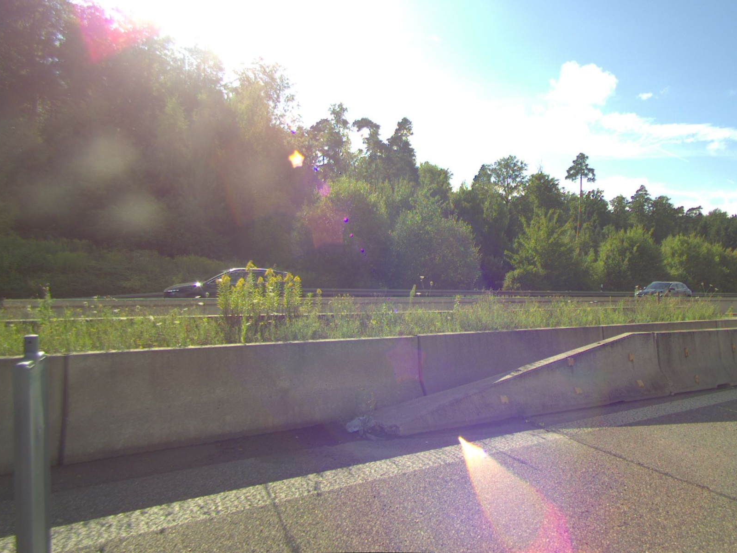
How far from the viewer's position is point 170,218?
34505 millimetres

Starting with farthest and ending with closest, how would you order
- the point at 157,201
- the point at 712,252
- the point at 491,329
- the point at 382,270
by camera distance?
the point at 712,252, the point at 157,201, the point at 382,270, the point at 491,329

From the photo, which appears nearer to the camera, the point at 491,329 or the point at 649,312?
the point at 491,329

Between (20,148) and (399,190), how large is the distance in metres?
35.0

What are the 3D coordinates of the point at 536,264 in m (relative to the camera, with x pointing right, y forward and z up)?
(13.92, 37.15, 0.95)

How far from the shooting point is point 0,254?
2269 cm

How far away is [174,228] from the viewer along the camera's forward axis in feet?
112

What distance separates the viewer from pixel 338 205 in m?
26.3

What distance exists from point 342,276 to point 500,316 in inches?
894

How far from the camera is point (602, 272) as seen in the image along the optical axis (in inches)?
1647

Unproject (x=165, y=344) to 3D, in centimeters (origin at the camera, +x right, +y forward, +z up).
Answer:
(-195, 442, -63)

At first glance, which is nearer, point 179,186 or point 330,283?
point 330,283

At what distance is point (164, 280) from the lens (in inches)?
953

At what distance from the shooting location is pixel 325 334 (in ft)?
17.3

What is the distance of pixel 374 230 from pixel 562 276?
20612 mm

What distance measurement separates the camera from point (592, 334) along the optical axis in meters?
6.96

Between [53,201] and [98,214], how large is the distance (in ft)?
17.0

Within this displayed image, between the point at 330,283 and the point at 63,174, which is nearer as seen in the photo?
the point at 330,283

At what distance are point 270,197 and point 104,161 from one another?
50.3 ft

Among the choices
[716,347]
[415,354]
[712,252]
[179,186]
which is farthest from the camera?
[712,252]

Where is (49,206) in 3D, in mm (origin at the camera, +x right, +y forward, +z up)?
(-23238, 33791, 4922)

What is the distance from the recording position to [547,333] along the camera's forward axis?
6512 mm

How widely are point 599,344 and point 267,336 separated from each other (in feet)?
13.9
